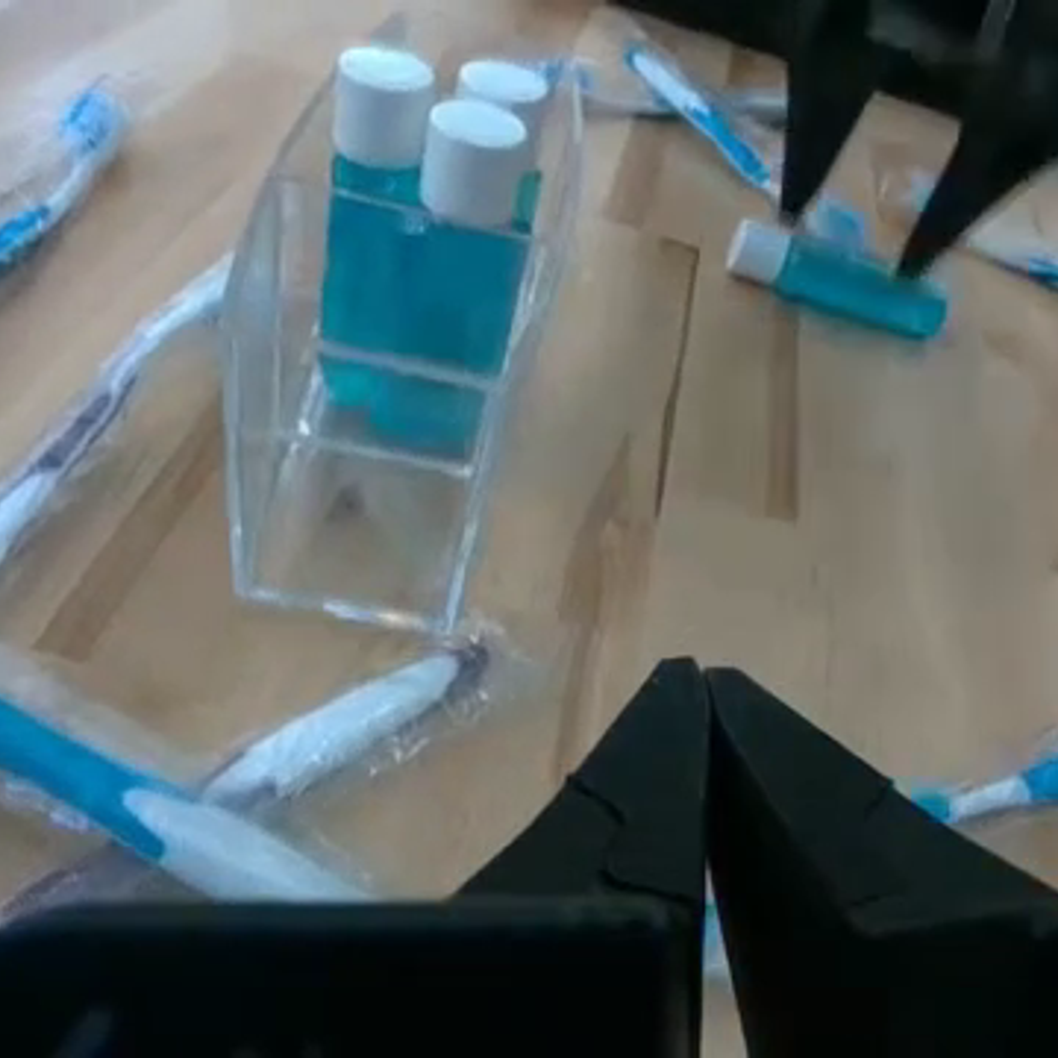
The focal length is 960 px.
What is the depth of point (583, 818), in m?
0.070
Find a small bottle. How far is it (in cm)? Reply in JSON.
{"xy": [498, 83], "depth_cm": 17.1}
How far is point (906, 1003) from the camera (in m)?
0.049
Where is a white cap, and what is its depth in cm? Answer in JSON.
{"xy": [386, 77], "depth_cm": 15.9}
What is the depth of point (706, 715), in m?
0.092
